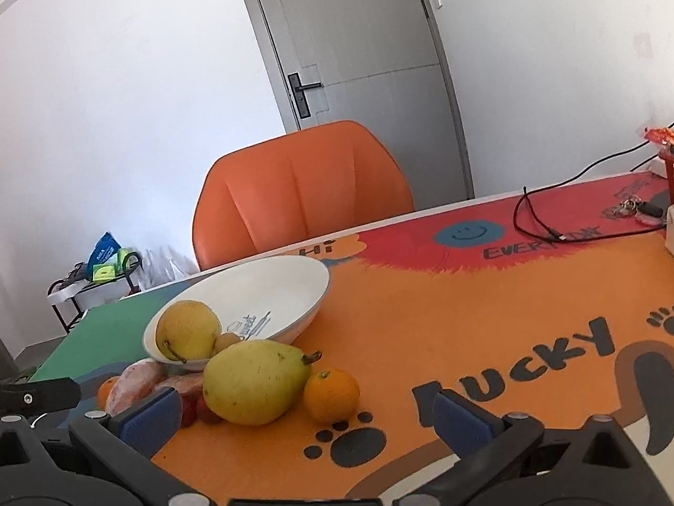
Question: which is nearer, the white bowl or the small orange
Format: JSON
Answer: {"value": "small orange"}

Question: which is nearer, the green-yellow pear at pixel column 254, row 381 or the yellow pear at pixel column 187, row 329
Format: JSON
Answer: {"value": "green-yellow pear"}

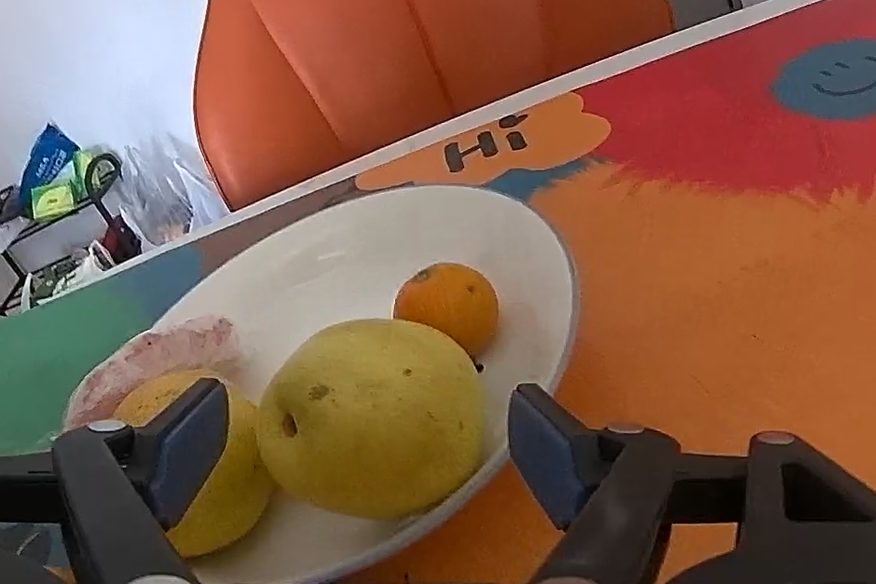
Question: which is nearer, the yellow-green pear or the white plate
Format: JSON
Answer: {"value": "yellow-green pear"}

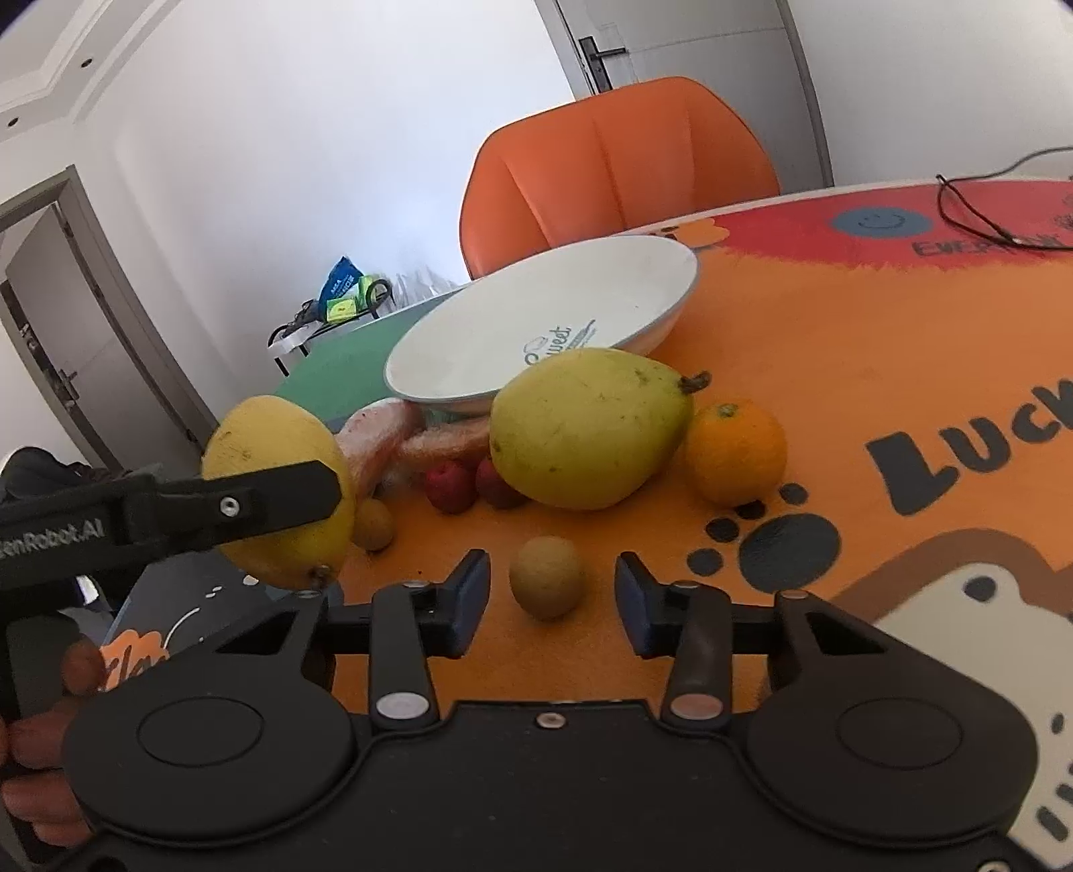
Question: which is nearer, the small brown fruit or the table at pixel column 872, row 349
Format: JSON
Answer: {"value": "small brown fruit"}

